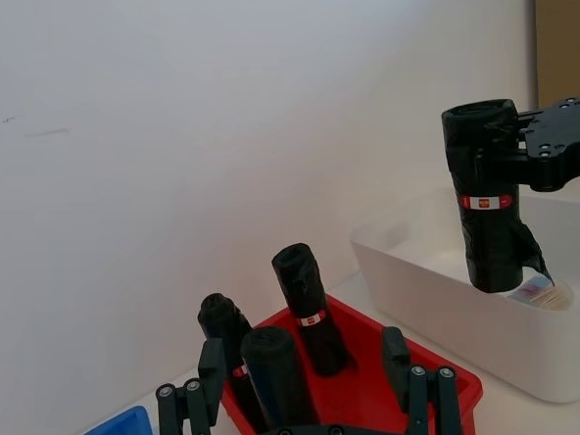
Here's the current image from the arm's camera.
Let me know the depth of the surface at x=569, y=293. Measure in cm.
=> Around 44.8 centimetres.
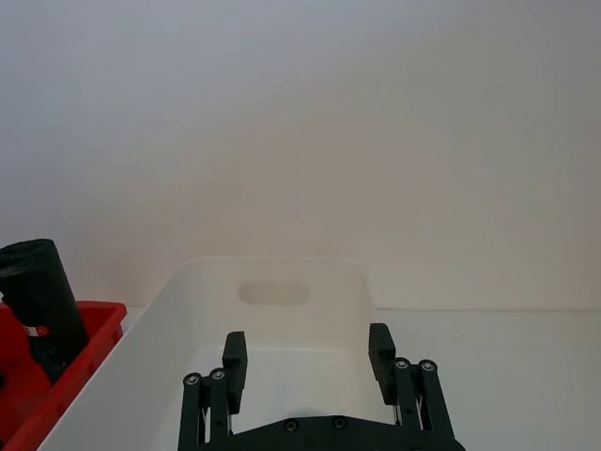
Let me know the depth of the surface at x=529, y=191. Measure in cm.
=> Around 40.8 centimetres.
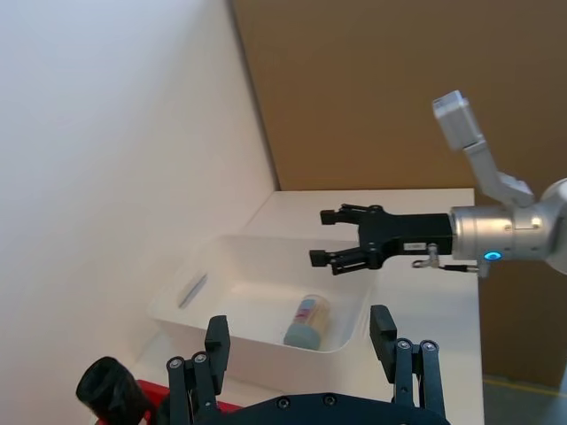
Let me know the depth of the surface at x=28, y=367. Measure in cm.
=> Around 41.9 centimetres.
